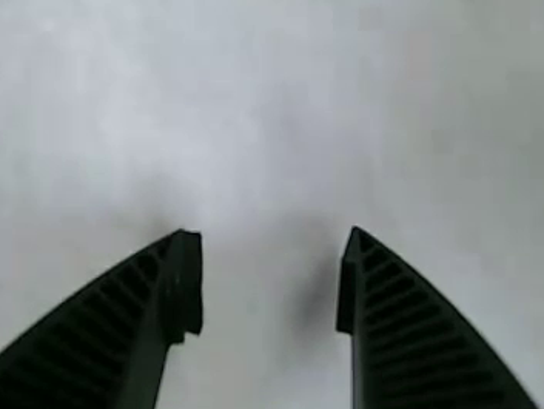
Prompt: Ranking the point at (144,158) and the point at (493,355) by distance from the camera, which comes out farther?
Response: the point at (144,158)

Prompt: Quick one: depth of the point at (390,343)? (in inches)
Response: about 4.0 inches

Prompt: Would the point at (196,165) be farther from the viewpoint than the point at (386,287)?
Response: yes

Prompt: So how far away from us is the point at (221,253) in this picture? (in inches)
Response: about 5.4 inches

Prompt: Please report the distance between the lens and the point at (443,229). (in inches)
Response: about 5.2 inches

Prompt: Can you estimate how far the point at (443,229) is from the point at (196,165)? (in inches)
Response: about 1.9 inches

